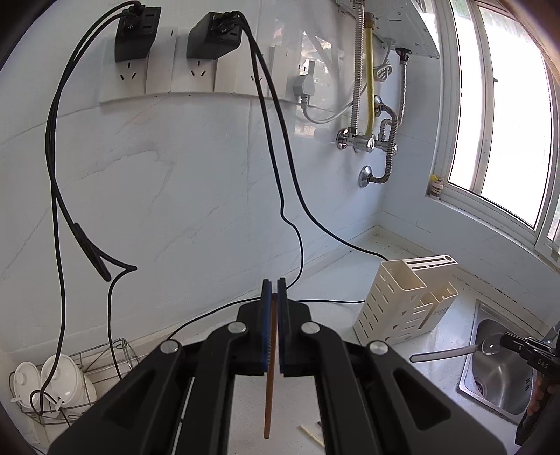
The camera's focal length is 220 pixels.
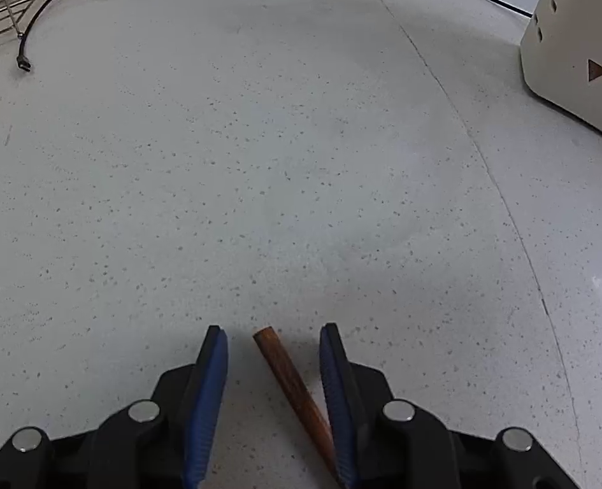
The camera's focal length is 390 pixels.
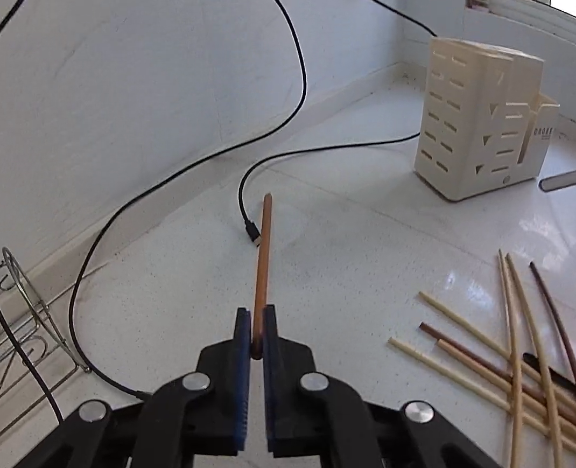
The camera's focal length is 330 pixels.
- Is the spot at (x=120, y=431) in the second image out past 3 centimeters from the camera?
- yes
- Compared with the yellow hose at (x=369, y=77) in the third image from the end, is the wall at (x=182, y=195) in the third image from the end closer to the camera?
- yes
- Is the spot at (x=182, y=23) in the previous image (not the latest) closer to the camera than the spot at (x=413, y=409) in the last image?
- no
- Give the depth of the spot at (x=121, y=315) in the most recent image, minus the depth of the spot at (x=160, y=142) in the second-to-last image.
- 7.6 centimeters
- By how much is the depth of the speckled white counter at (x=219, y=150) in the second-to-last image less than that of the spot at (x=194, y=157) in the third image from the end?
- 8.0 centimeters
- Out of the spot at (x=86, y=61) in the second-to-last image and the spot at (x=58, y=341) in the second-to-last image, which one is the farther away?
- the spot at (x=86, y=61) in the second-to-last image
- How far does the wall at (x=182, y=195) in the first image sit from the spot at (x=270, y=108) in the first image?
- approx. 18.2 centimeters
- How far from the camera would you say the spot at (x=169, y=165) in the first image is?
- approx. 23.3 centimeters
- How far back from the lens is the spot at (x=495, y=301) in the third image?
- approx. 24.1 centimeters
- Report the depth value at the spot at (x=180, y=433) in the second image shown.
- approx. 6.9 centimeters
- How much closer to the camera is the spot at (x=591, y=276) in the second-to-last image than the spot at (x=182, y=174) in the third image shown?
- 19.1 centimeters
